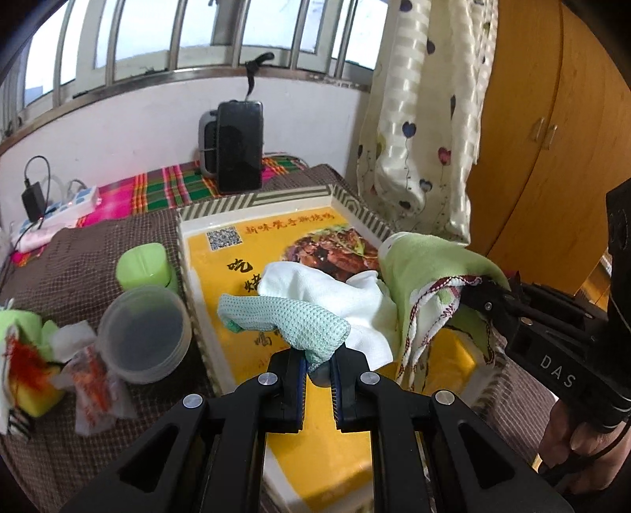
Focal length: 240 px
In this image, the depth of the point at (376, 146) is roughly 57.2 centimetres.
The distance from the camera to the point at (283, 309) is 10.0 centimetres.
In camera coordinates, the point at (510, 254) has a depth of 69.7 centimetres.
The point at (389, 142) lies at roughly 53.4 centimetres from the camera.
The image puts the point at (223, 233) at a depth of 27.8 centimetres.
